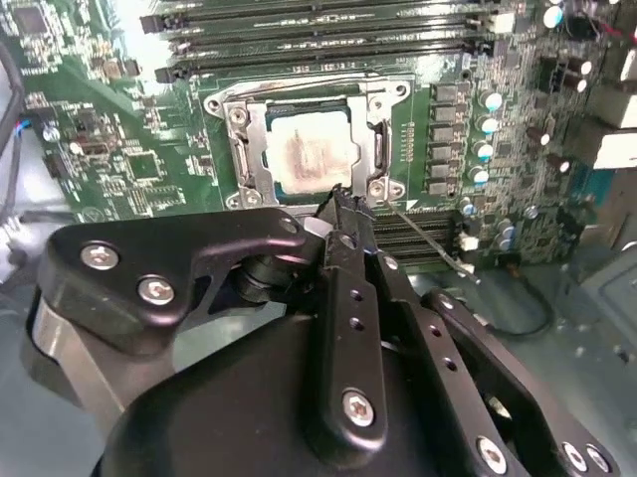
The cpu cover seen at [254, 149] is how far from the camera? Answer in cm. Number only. 20.4
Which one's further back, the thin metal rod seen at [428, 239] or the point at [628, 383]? thin metal rod seen at [428, 239]
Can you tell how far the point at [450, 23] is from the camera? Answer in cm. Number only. 17.8
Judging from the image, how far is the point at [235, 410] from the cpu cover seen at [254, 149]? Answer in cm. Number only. 16.2
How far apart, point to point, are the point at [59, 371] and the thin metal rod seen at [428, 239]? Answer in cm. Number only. 20.5
